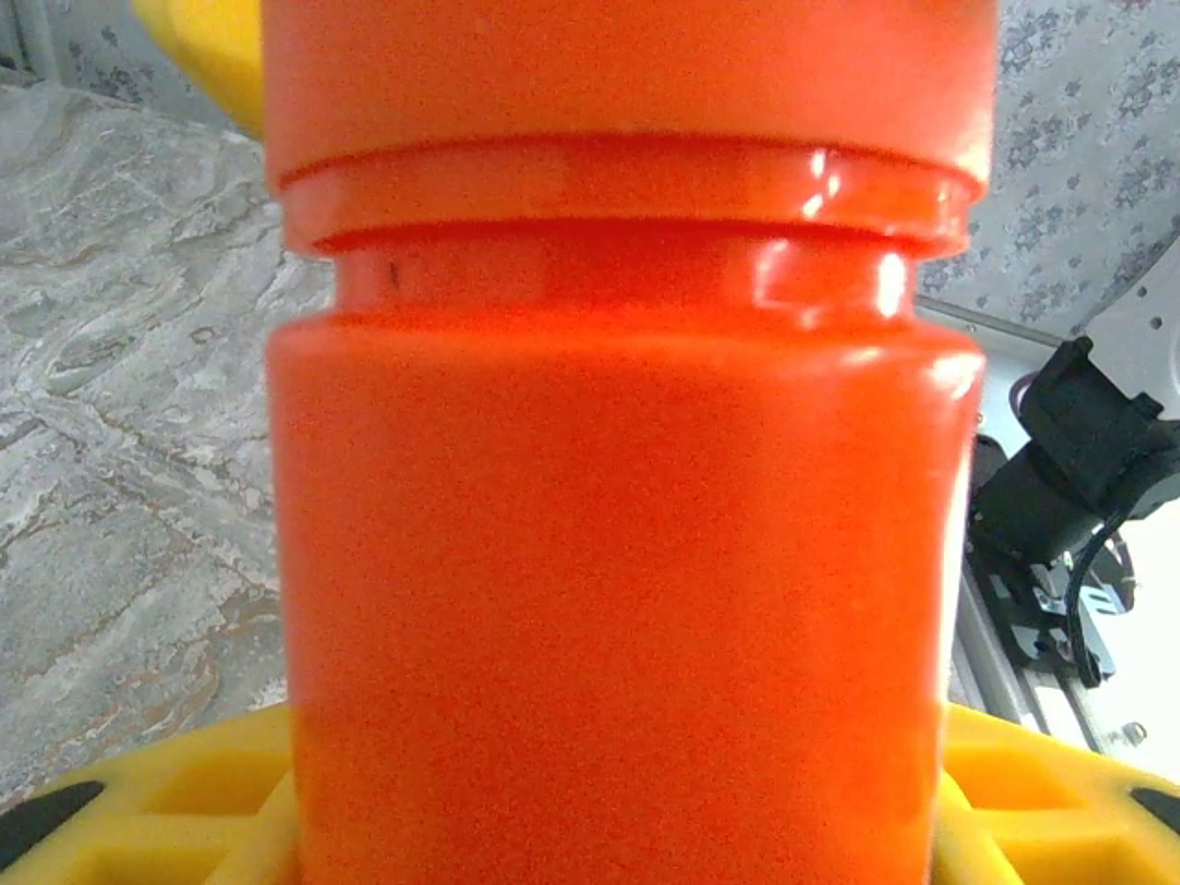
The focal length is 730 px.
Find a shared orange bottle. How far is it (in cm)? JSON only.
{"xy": [624, 424], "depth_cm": 4.6}
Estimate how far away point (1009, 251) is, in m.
0.686
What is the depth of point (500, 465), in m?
0.047
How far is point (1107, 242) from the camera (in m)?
0.673
